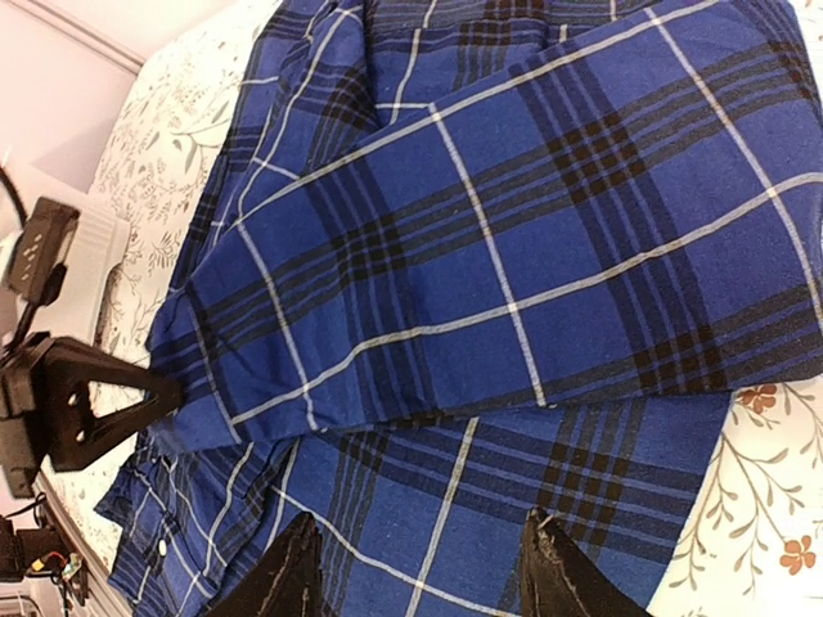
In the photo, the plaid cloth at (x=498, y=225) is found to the right of the gripper.
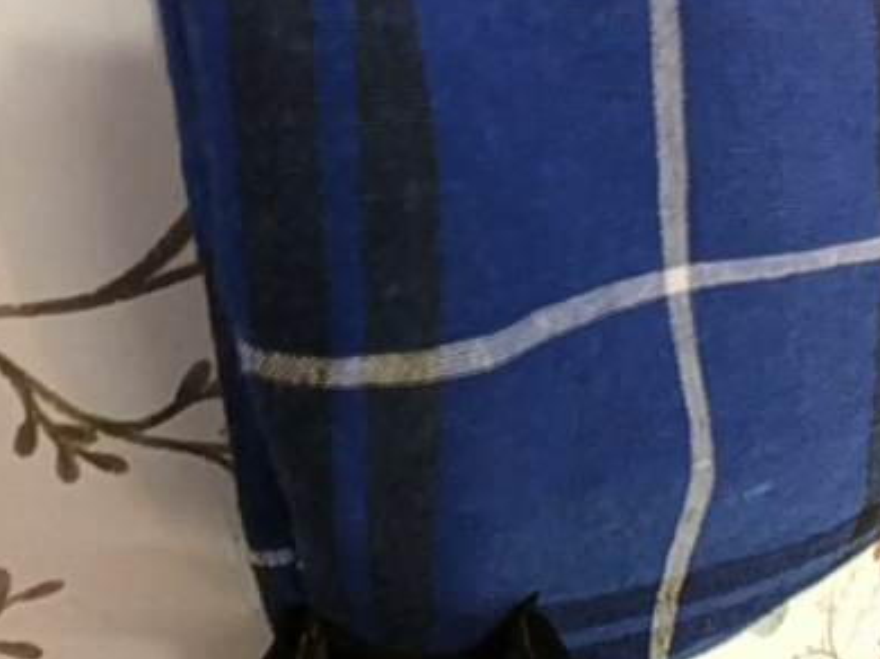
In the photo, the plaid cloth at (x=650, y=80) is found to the right of the gripper.
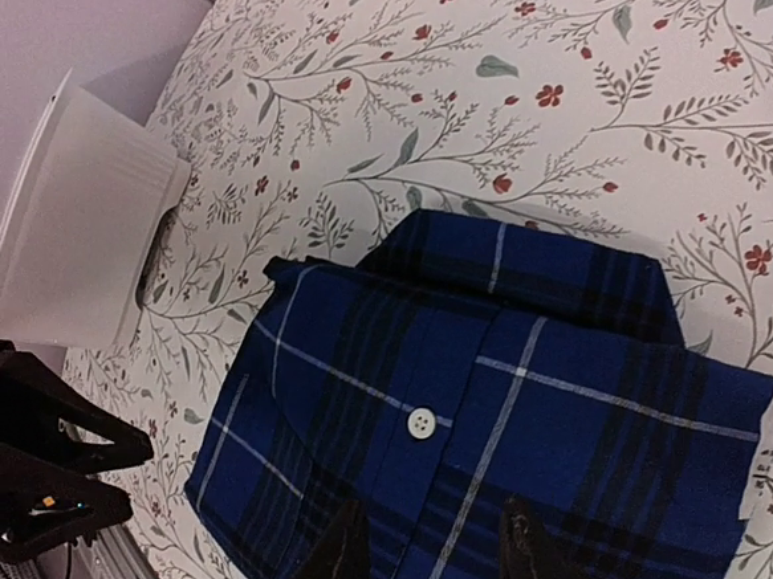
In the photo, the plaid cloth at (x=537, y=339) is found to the right of the gripper.
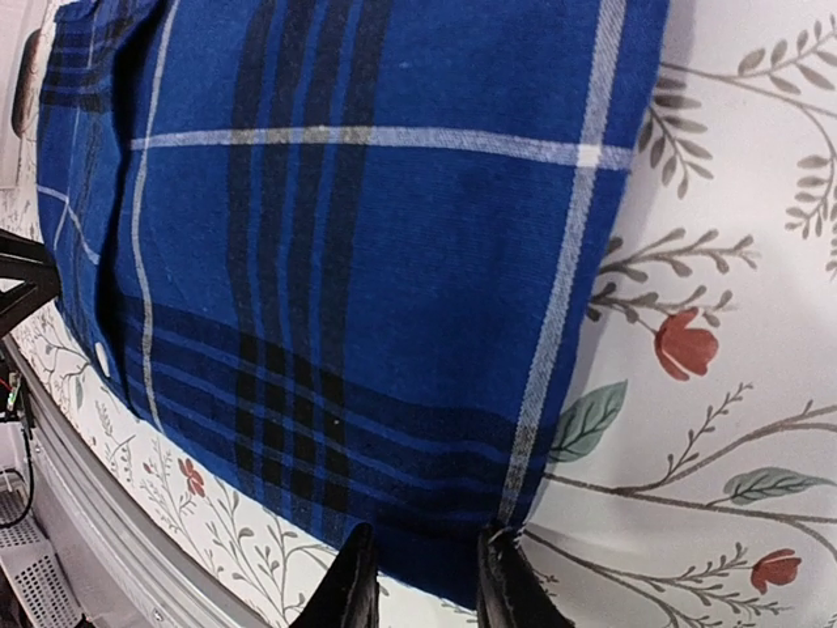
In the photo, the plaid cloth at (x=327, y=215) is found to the left of the gripper.
